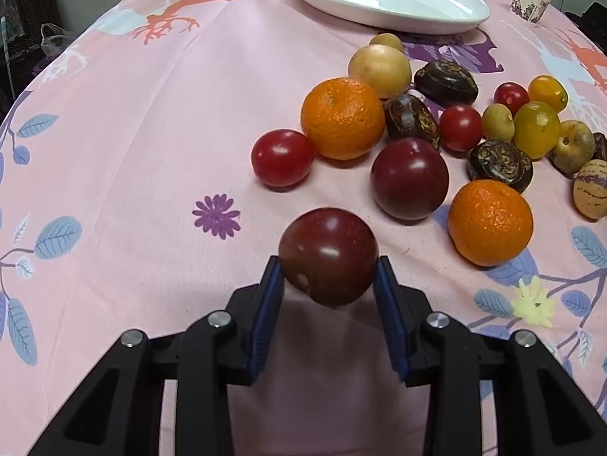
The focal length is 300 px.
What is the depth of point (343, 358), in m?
0.109
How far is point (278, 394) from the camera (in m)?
0.099
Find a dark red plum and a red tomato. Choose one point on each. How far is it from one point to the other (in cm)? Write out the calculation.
Dark red plum: at (328, 256), depth ≈ 10.3 cm
Red tomato: at (282, 157), depth ≈ 14.5 cm
Difference across the image ≈ 4.4 cm
Depth difference = 14.5 - 10.3 = 4.2 cm
Straight-line distance = sqrt(difference across the image^2 + depth difference^2) = sqrt(4.4^2 + 4.2^2) = 6.1 cm
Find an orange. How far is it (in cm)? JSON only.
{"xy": [490, 222], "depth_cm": 12.0}
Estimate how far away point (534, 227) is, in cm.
15.2
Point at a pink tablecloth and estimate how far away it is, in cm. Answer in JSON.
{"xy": [132, 131], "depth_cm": 17.5}
